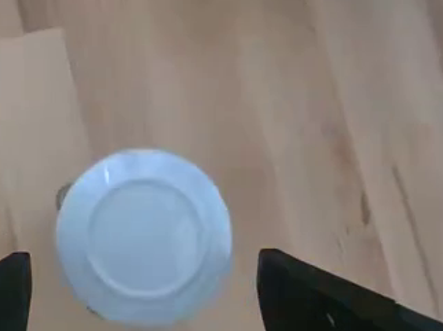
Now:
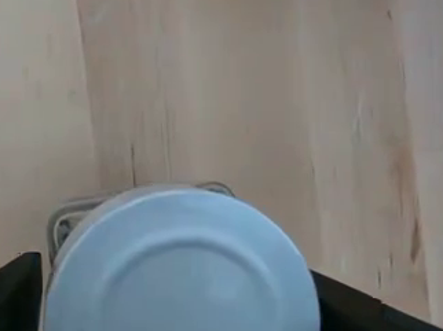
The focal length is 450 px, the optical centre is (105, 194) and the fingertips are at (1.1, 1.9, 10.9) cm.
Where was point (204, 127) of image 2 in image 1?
[177, 136]
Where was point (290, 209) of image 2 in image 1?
[256, 196]
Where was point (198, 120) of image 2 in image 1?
[171, 132]
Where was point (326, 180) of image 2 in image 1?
[282, 169]
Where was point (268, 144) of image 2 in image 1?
[231, 145]
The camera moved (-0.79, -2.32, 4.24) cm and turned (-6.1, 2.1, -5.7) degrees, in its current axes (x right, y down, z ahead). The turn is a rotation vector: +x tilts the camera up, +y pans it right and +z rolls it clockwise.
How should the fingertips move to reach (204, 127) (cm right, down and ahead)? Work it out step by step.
Same point in image 1: (177, 136)
Lens distortion: small
Corrected for the turn = (177, 136) rotated by (6.1, -2.1, 5.7) degrees = (169, 94)
Disparity in x = 169 − 204 = -35 px
Pixels from centre = 169 − 105 = 64 px
Depth = (focal length × move right − pixels from centre × move ahead) ÷ disparity = (450 × (-0.79) − 64 × 4.24) ÷ (-35) = (-355.5 − 271.36) ÷ (-35) = -626.86 ÷ (-35) = 17.9 cm
Right of the camera = (x − centre x) × depth ÷ focal length = (204 − 105) × 17.9 ÷ 450 = 3.9 cm
Down from the camera = (y − centre y) × depth ÷ focal length = (127 − 194) × 17.9 ÷ 450 = -2.7 cm
From the fingertips = (right, down, depth) − fingertips = (3.9, -2.7, 17.9) − (1.1, 1.9, 10.9) = (2.8, -4.6, 7.0) cm
Between the fingers? no
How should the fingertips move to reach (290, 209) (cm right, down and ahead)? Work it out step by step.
Same point in image 1: (256, 196)
Lens distortion: small
Corrected for the turn = (256, 196) rotated by (6.1, -2.1, 5.7) degrees = (240, 162)
Disparity in x = 240 − 290 = -50 px
Pixels from centre = 240 − 105 = 135 px
Depth = (focal length × move right − pixels from centre × move ahead) ÷ disparity = (450 × (-0.79) − 135 × 4.24) ÷ (-50) = (-355.5 − 572.4) ÷ (-50) = -927.9 ÷ (-50) = 18.6 cm
Right of the camera = (x − centre x) × depth ÷ focal length = (290 − 105) × 18.6 ÷ 450 = 7.6 cm
Down from the camera = (y − centre y) × depth ÷ focal length = (209 − 194) × 18.6 ÷ 450 = 0.6 cm
From the fingertips = (right, down, depth) − fingertips = (7.6, 0.6, 18.6) − (1.1, 1.9, 10.9) = (6.5, -1.3, 7.7) cm
Between the fingers? no
